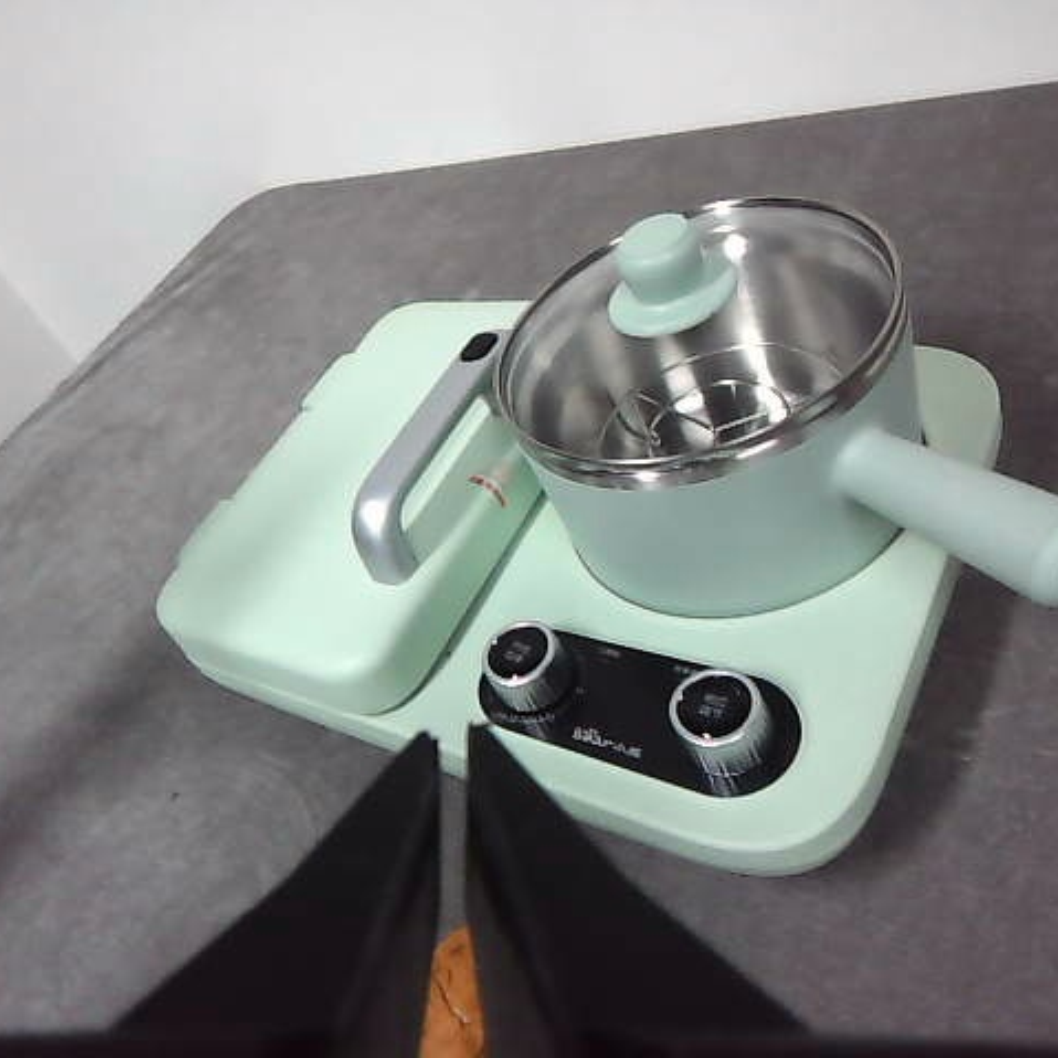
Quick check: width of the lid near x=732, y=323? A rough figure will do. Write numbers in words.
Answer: ninety-three millimetres
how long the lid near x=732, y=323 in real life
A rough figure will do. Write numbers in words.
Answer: one hundred fifty-two millimetres
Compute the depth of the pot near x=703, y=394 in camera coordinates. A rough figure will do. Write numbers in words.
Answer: four hundred two millimetres
